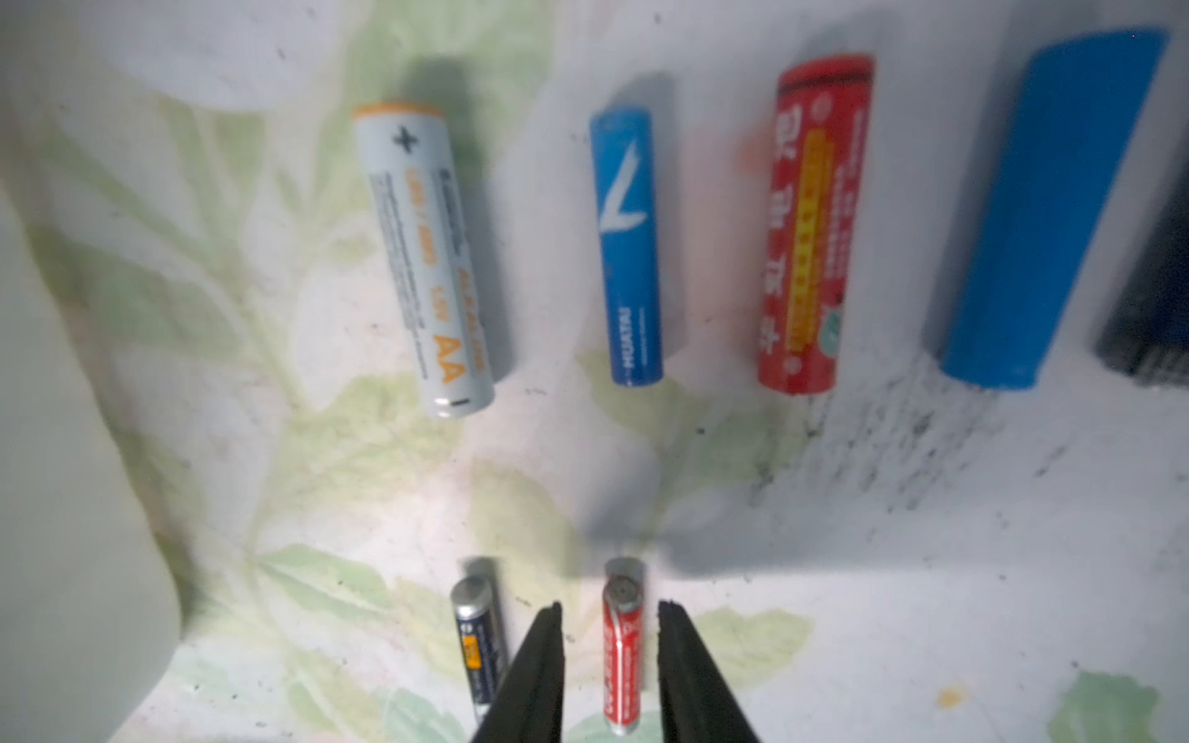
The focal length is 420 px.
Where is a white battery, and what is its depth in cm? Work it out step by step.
Pixel: (402, 137)
Edge pixels: (390, 266), (468, 249)
Apparent size = √((468 - 390)² + (266 - 249)²) = 80 px
Actual size ≈ 1.3 cm
Distance = focal length · actual size / apparent size = 420 · 1.3 / 80 = 6.8 cm
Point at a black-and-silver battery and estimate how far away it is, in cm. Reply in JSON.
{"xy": [472, 597], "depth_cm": 10.1}
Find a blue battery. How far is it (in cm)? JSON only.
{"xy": [621, 127], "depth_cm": 6.4}
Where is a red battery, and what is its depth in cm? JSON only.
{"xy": [823, 91], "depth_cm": 5.9}
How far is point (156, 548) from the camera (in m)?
0.107
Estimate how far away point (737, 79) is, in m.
0.068
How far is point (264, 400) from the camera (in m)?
0.092
